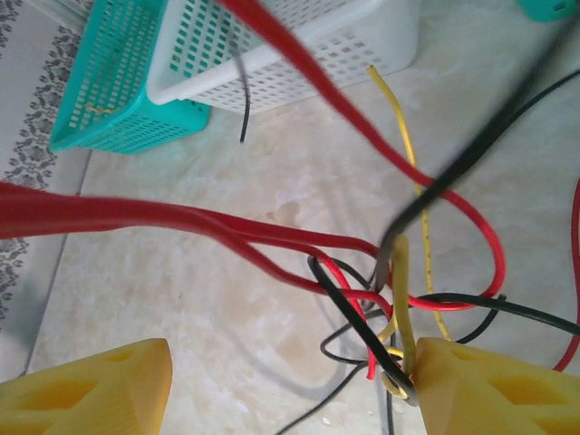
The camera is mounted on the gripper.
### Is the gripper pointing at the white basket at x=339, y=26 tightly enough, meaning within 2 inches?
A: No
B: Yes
A

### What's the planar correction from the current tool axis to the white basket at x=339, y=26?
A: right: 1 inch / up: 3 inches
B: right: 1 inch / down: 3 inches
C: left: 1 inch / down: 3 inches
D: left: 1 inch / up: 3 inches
A

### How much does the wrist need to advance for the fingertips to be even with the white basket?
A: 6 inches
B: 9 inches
A

